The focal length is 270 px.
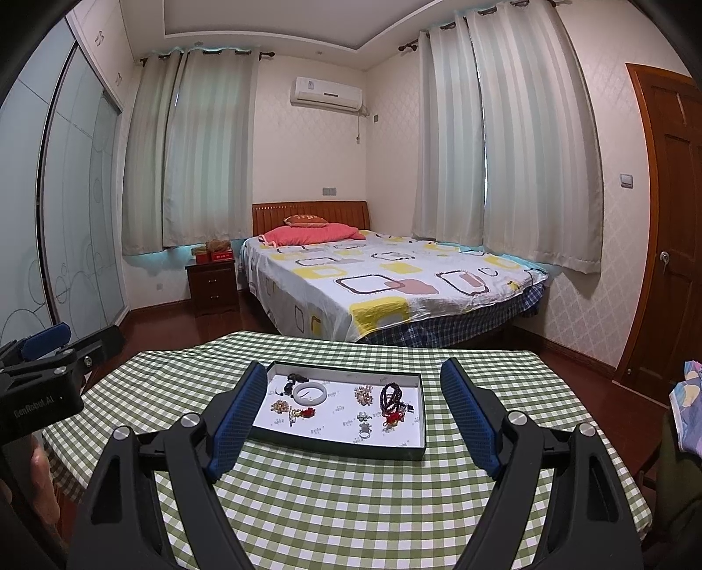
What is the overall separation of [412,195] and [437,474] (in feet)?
8.39

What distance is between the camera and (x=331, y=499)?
29.1 cm

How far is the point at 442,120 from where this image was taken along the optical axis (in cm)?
180.7

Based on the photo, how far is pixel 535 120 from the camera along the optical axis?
1.18 meters

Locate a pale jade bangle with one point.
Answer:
[309,393]

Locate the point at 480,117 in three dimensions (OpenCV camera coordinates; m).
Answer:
(0.971, -1.361, 1.573)

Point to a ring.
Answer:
[365,432]

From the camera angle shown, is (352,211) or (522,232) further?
(352,211)

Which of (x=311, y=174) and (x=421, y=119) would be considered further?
(x=311, y=174)

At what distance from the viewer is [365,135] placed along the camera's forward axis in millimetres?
2935

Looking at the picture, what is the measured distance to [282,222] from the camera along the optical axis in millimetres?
2656

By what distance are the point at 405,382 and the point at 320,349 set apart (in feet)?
0.94

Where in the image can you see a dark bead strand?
[390,397]

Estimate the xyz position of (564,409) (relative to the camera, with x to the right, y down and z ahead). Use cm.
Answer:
(44.5, 24.5, 40.0)

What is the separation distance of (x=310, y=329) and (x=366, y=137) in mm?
2819

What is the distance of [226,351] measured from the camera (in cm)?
70.4

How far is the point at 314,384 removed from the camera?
1.796 ft

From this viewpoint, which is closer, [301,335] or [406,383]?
[406,383]

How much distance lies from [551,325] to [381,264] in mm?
1267

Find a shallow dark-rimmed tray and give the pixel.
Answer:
(351,449)

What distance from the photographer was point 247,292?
2.58 m
